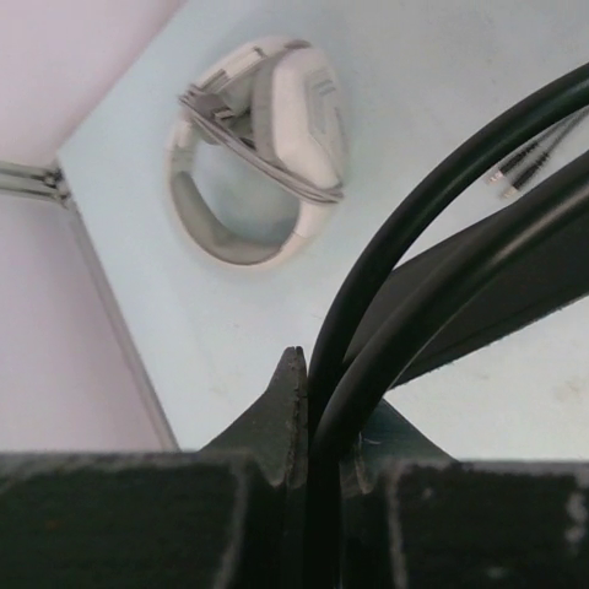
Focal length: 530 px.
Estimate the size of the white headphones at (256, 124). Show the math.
Actual size ≈ 19.0 cm
Opposite edges: (256, 41), (256, 265)
Apparent size = 265 - 41 = 224 px
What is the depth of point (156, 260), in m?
0.602
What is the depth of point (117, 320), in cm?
67.1
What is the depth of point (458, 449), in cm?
44.1
